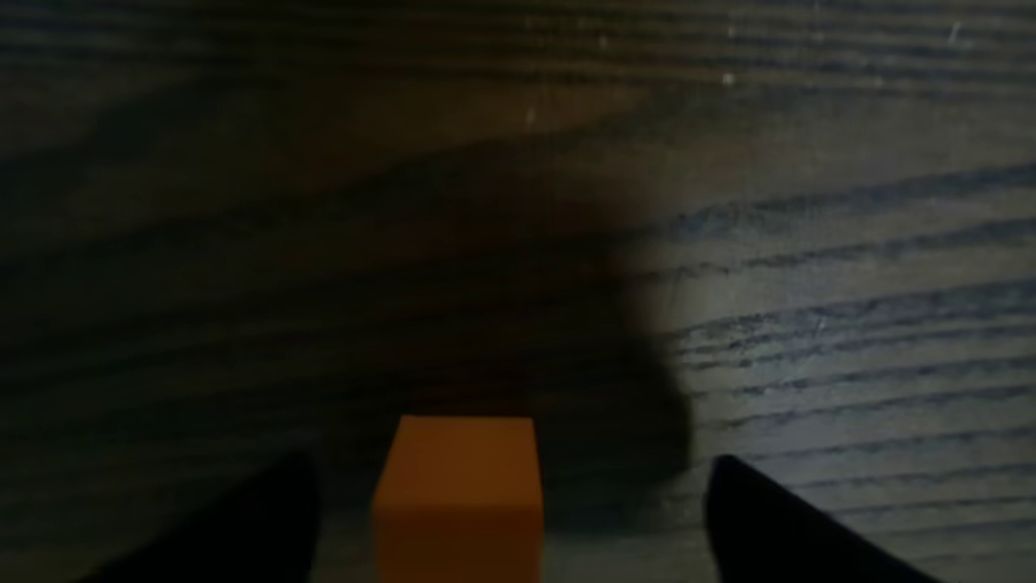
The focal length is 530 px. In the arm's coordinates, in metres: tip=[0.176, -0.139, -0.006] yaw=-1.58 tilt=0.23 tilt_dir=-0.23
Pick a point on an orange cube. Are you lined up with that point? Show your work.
Orange cube: at (457, 489)
Going straight down, the gripper lands at: (509, 486)
Error right in the image ≈ -0.008 m
Error up in the image ≈ 0.011 m
Image right, in the arm's axes = (cos(yaw), sin(yaw)) = (cos(-1.58), sin(-1.58)) = (-0.009, -1.000)
Image up, in the arm's axes = (-sin(yaw), cos(yaw)) = (1.000, -0.009)
Move = error right × image right + error up × image up = -0.008 × (-0.009, -1.000) + 0.011 × (1.000, -0.009) = (0.011, 0.008) m
Target = tip + move = (0.176, -0.139) + (0.011, 0.008) = (0.187, -0.131) m
Length of the move = √(0.011² + 0.008²) = 0.014 m
Lined up (within 0.02 m)? 0.014 < 0.02, so yes
